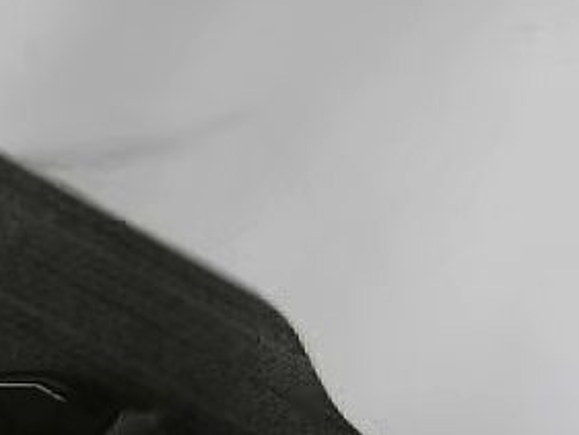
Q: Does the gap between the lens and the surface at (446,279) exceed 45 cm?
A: No.
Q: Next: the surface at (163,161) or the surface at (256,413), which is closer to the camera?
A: surface at (163,161)
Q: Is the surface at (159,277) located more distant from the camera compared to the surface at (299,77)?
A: Yes.
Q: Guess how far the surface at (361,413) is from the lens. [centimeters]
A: 29.6
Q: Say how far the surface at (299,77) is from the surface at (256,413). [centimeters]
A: 75.0
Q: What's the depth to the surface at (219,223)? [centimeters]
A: 32.4
